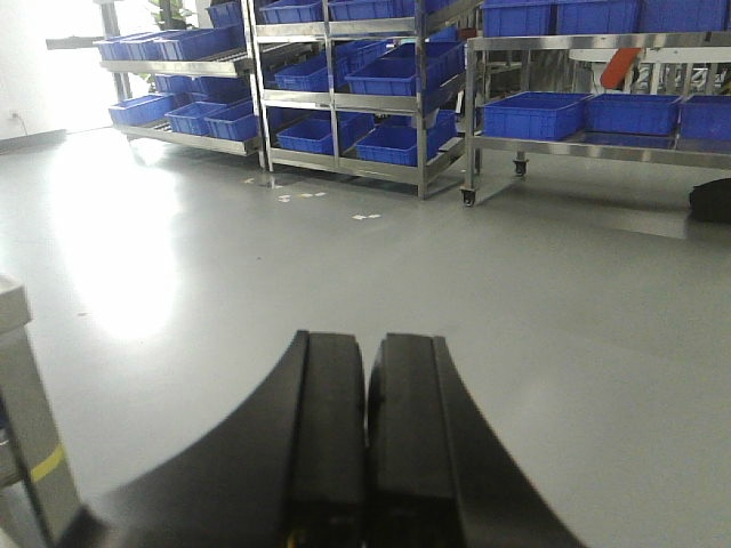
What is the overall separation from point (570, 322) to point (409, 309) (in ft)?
1.753

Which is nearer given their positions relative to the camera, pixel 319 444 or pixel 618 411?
pixel 319 444

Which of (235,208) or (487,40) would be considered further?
(235,208)

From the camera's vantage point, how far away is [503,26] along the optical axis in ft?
9.276

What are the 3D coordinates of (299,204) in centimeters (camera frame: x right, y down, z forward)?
(-31.1, -26.9, 329.7)

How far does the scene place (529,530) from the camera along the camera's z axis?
0.067 meters

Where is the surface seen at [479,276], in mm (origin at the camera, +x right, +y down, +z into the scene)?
(497, 102, 2244)

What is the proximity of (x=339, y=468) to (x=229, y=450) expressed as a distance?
1.6cm

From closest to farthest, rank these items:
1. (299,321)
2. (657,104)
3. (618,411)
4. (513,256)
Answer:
1. (618,411)
2. (299,321)
3. (513,256)
4. (657,104)

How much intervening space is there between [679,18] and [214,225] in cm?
237.9

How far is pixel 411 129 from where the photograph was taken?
3.511 m

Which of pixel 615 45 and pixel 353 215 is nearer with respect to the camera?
pixel 615 45

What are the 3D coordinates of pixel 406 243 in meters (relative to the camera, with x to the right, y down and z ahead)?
(0.244, -0.034, 2.628)

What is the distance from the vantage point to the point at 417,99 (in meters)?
3.097

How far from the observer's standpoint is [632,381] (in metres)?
1.566

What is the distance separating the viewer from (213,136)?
4.159 m

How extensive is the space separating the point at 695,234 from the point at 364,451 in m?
2.886

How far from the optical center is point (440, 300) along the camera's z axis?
6.819 feet

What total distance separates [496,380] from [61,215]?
2.810 m

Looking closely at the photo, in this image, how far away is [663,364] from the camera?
1.631 m

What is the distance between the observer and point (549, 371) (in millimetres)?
1628

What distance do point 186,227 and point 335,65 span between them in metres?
1.350

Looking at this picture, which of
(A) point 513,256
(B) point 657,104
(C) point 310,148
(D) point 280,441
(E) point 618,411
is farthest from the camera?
(C) point 310,148
